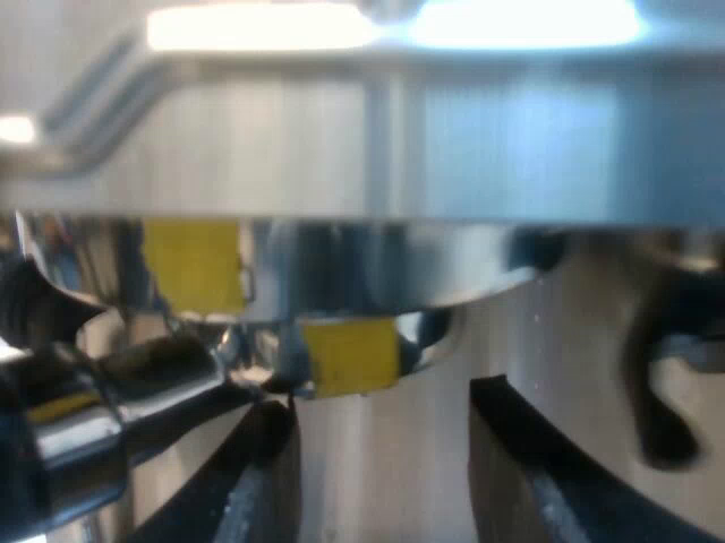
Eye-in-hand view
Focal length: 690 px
Looking at this photo, what's the depth of pixel (1, 91)? Reply in plain English.
Answer:
6.8 cm.
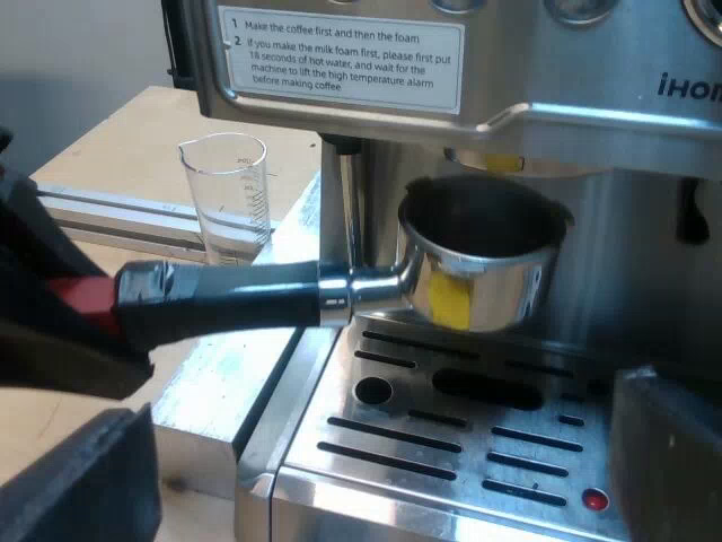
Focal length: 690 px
Looking at this photo, what's the depth of the espresso machine near (609, 147)? Reply in plain English.
Answer:
19.1 cm.
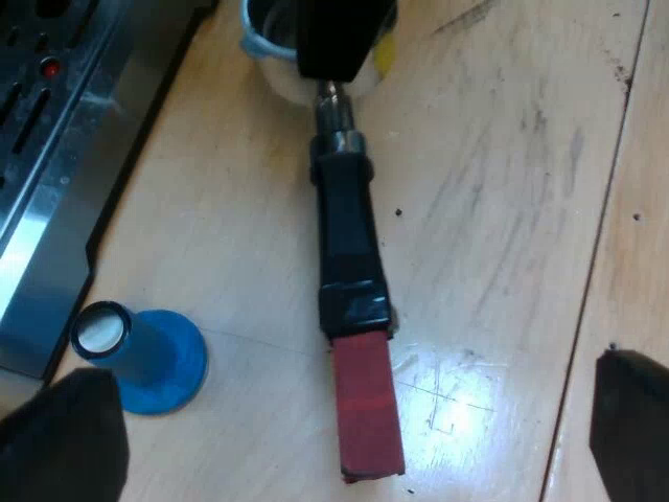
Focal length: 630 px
Looking at this photo, what's the depth of the blue tamper near (146, 356)? Reply in plain English.
Answer:
27.1 cm.
